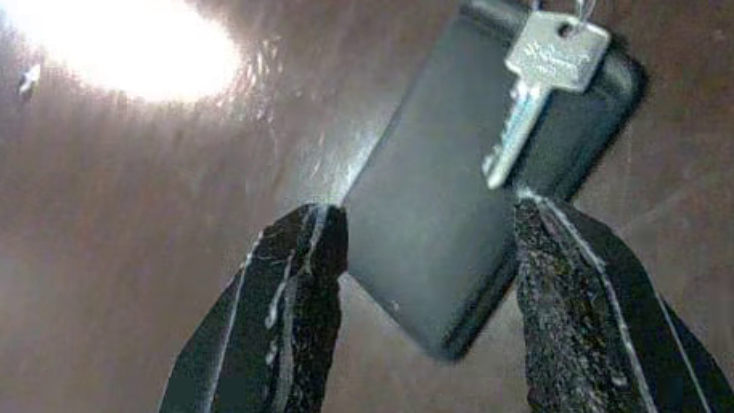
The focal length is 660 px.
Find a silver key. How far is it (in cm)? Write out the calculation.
Location: (558, 50)
Endpoints: (486, 184), (575, 18)
Size in pixels = sqrt((575 - 486)^2 + (184 - 18)^2) = 188 px
Physical size ≈ 5.0 cm
Depth = focal length * physical size / size in pixels = 660 * 5.0 / 188 = 17.6 cm
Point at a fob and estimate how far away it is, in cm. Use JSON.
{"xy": [432, 251], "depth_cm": 19.3}
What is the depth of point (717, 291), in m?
0.144
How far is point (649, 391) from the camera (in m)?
0.069
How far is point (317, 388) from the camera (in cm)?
8.9
